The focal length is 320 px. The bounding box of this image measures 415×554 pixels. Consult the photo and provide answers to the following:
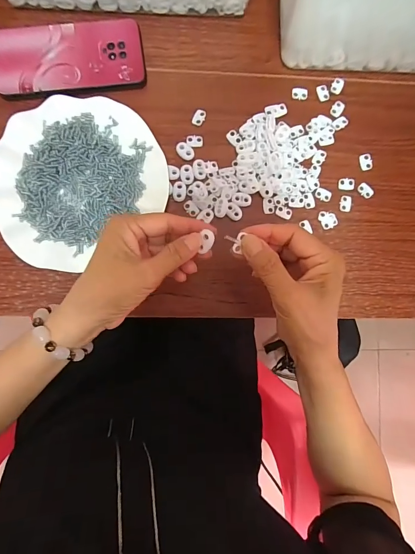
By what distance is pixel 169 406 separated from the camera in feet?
1.270

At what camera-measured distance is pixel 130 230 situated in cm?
25.9

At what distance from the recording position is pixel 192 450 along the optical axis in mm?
378

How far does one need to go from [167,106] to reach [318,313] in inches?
11.33

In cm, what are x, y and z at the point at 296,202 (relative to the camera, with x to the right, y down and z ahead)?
(10.4, -8.6, 37.9)

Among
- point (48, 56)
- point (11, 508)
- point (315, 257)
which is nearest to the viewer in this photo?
point (315, 257)

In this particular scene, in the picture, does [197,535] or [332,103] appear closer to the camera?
[197,535]

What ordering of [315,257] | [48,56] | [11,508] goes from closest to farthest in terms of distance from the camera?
[315,257]
[11,508]
[48,56]

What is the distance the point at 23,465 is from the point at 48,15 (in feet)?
1.711

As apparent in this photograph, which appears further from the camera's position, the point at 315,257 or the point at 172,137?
the point at 172,137

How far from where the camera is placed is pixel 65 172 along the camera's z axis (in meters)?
0.351

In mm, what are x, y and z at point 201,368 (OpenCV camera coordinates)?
(-7, 118, 411)

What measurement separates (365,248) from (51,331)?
349mm

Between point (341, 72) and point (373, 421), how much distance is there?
86.7 centimetres

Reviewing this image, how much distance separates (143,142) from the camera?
0.354m

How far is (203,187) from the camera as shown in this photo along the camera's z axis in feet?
1.214

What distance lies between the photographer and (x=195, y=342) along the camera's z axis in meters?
0.415

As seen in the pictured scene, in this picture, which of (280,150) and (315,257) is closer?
(315,257)

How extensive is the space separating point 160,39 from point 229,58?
0.084 m

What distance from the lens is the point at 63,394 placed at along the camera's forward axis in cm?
39.0

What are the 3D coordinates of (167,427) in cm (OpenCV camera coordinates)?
(-4.9, 18.1, 37.8)

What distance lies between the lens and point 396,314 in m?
0.385

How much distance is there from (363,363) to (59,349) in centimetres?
85.9
